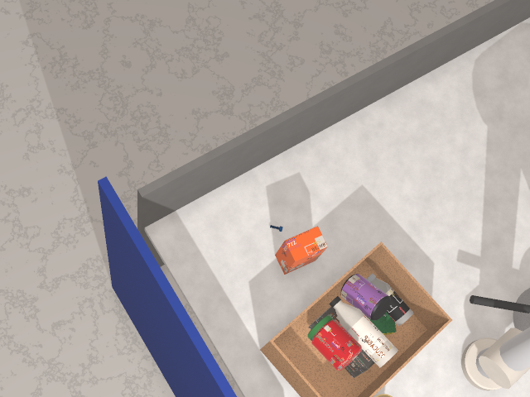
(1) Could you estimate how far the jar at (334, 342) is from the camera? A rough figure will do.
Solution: 202 cm
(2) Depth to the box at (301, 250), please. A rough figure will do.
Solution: 212 cm
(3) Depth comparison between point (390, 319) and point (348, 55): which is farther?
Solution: point (348, 55)
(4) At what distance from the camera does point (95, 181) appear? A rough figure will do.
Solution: 291 cm
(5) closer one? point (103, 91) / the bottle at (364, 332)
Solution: the bottle at (364, 332)
